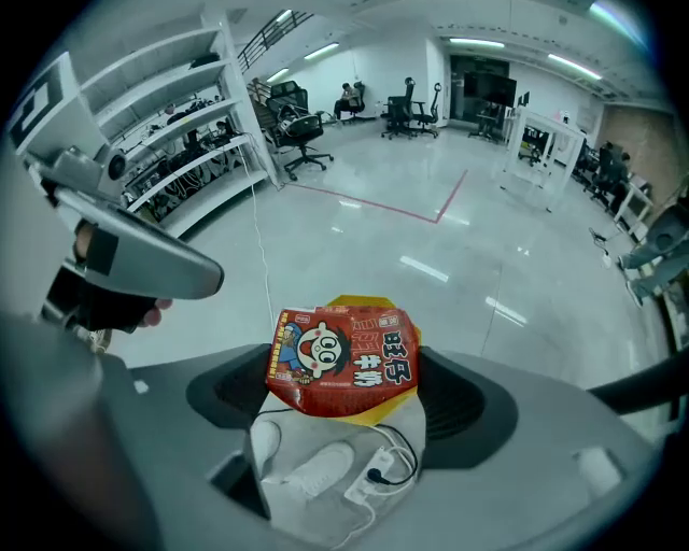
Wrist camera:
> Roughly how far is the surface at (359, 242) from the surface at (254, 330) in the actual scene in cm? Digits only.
65.3
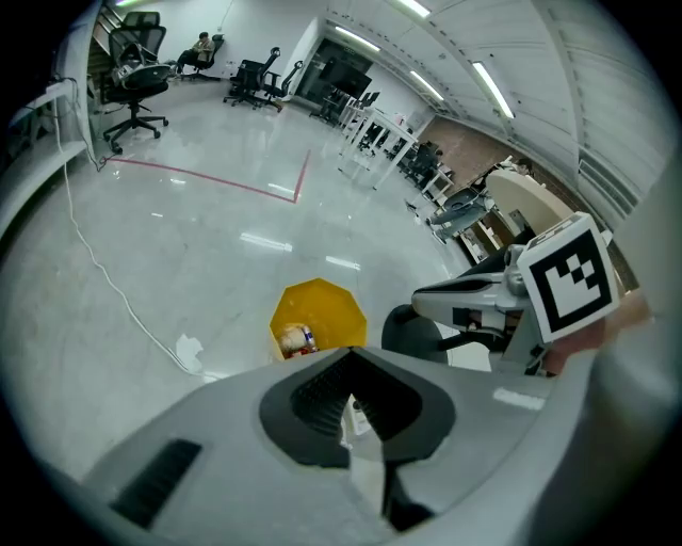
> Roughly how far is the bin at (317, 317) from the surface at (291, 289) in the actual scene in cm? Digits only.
23.4
